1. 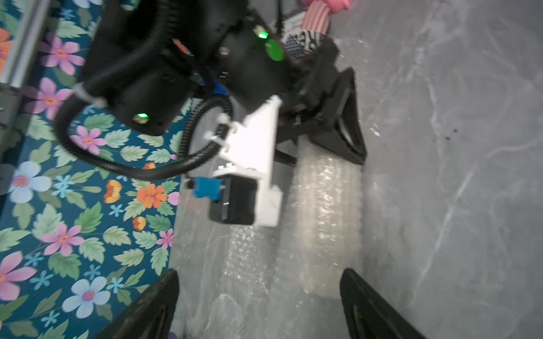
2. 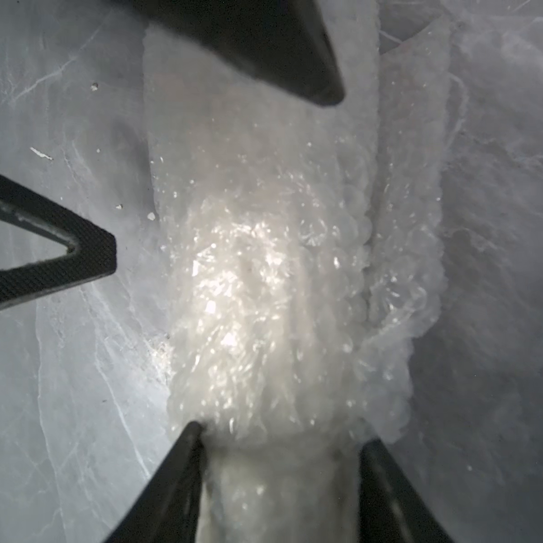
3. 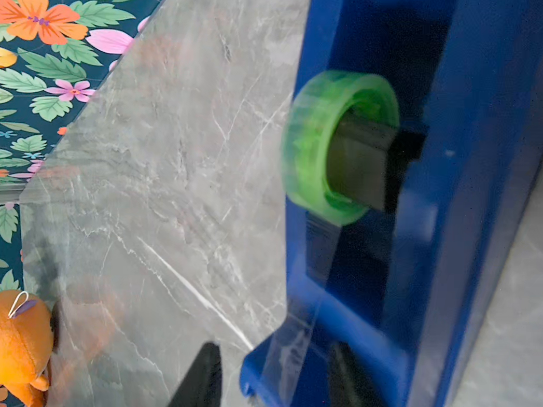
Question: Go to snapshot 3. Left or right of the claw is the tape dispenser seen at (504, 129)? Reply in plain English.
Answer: Right, that's it.

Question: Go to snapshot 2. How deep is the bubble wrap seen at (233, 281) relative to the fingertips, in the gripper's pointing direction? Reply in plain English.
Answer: About 1.3 cm along the axis.

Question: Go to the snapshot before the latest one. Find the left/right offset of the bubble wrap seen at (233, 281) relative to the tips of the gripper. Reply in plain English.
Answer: I'd say 1.0 cm to the left.

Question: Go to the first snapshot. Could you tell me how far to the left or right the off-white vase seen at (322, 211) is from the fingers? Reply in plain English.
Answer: Something like 5.9 cm to the right.

